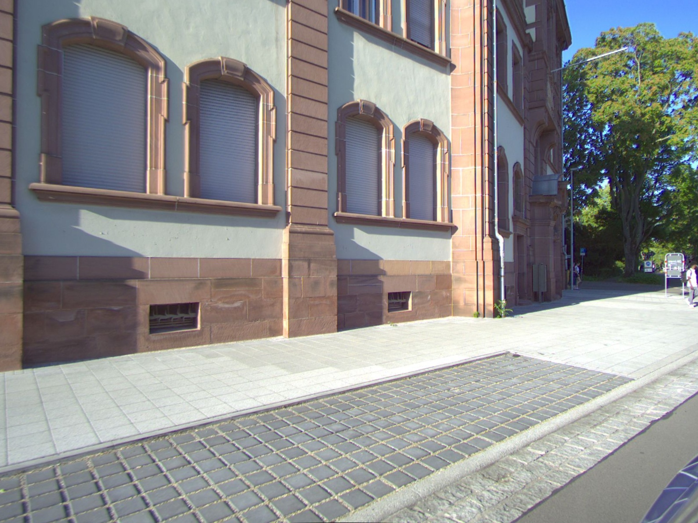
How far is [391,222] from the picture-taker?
10341 mm

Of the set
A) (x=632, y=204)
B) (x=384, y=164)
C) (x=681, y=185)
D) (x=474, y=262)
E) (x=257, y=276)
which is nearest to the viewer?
(x=257, y=276)

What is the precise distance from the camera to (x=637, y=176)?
43.6 m

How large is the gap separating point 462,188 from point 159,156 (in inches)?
306

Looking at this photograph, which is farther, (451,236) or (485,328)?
(451,236)

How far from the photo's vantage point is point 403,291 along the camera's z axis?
10961 mm

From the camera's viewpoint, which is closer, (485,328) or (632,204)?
(485,328)

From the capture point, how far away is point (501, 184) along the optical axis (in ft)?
46.9

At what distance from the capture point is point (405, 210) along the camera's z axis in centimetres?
1062

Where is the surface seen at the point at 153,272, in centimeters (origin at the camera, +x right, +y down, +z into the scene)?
(-318, 16, 702)

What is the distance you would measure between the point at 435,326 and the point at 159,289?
5751 millimetres

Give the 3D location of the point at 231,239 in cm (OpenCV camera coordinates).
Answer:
(-214, -39, 789)

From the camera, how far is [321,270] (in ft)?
28.9

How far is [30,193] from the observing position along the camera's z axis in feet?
19.9

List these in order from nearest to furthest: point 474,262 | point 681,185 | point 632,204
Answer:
point 474,262
point 681,185
point 632,204

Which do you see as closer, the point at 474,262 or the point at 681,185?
the point at 474,262

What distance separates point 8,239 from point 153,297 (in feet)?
6.70

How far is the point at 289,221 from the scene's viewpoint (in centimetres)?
860

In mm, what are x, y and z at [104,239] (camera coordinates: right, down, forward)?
(-3758, -329, 6637)

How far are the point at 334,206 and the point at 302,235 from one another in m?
1.18

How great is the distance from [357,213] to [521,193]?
9.52 m

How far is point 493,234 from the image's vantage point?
11.9 m

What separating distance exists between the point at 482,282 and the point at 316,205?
5258 millimetres
